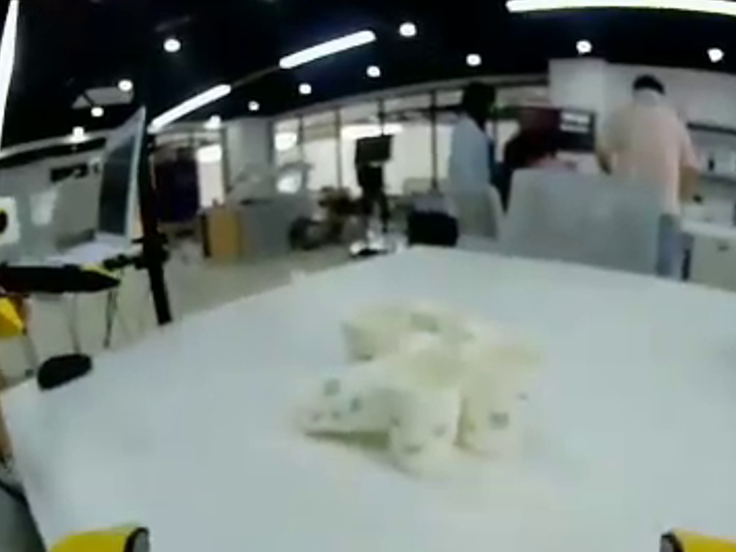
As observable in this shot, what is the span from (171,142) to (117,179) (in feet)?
17.52

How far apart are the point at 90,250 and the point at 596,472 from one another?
0.91 m

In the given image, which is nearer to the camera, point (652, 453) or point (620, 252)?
point (652, 453)

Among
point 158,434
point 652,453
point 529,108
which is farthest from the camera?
point 529,108

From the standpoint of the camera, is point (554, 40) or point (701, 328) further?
point (554, 40)

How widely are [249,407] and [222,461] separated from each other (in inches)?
3.79

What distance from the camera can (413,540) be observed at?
0.827ft

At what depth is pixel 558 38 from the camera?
13.868 ft

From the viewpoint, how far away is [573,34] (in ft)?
13.26

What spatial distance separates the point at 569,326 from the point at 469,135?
2.40 metres

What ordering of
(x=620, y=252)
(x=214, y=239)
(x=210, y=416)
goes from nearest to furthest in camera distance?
(x=210, y=416) < (x=620, y=252) < (x=214, y=239)

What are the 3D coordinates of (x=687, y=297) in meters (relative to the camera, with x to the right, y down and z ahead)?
(0.683, 0.021, 0.770)

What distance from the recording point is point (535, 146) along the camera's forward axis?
2746mm

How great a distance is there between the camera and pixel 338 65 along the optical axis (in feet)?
18.26

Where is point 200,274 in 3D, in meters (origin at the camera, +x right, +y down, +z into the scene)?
(-1.937, -0.057, 4.849)

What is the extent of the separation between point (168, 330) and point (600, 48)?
543.4 cm

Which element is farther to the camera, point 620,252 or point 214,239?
point 214,239

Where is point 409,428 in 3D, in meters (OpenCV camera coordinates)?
(0.030, 0.112, 0.310)

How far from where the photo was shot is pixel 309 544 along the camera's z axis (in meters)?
0.25

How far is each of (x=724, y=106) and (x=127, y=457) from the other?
540.2cm

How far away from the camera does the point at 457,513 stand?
273 mm

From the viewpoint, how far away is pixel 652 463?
0.964 feet

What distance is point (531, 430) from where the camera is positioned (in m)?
0.37
